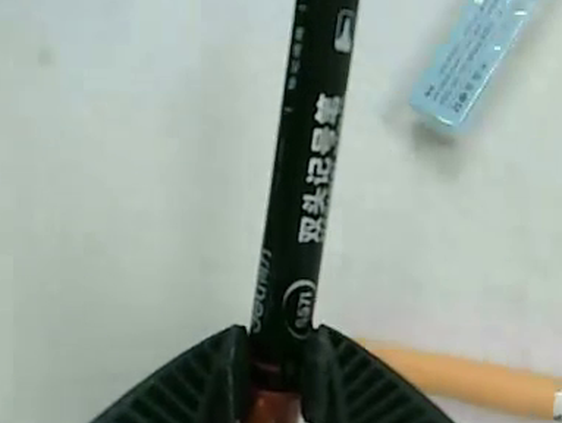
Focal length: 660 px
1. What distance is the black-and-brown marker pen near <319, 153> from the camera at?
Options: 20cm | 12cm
12cm
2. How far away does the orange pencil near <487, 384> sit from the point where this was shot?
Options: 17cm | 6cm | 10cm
17cm
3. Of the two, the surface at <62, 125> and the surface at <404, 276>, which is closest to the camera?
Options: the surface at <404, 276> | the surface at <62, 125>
the surface at <404, 276>
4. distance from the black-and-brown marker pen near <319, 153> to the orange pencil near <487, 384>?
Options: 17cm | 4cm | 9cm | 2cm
9cm
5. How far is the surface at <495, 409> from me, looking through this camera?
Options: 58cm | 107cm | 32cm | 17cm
17cm
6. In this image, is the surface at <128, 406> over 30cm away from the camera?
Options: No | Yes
No
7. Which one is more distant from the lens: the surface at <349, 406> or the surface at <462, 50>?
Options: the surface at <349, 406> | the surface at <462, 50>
the surface at <462, 50>
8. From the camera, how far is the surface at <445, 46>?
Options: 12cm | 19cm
19cm
